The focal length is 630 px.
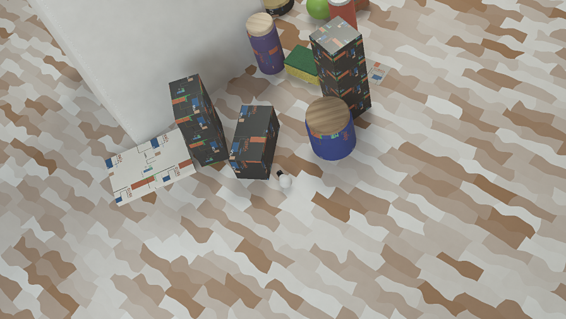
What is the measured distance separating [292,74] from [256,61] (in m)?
0.100

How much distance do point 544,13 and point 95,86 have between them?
0.931 metres

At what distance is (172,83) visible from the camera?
3.943ft

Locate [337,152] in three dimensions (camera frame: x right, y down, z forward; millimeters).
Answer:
(105, -13, 1203)

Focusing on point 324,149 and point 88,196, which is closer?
point 324,149

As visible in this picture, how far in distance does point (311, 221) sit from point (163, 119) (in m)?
0.403

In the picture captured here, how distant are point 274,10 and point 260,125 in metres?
0.359

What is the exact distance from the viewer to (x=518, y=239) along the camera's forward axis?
3.521 feet

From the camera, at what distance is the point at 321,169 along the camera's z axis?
4.027 feet

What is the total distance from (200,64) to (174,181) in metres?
0.251

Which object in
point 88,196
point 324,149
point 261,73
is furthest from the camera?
point 261,73

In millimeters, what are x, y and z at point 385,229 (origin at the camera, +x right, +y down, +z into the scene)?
(184, 126, 1132)

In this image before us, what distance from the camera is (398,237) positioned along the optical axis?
3.673ft

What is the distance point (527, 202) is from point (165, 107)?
734mm

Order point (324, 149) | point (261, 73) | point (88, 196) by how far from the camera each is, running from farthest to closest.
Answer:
point (261, 73), point (88, 196), point (324, 149)

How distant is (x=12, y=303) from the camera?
47.38 inches

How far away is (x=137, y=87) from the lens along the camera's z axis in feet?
4.068

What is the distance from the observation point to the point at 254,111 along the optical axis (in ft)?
4.090

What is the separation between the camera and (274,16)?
4.824 ft

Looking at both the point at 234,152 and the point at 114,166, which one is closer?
the point at 234,152

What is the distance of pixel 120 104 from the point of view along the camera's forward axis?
1.239 meters

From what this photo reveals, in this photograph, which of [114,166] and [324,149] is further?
[114,166]

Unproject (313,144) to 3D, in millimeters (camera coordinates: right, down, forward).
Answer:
(58, -29, 1213)
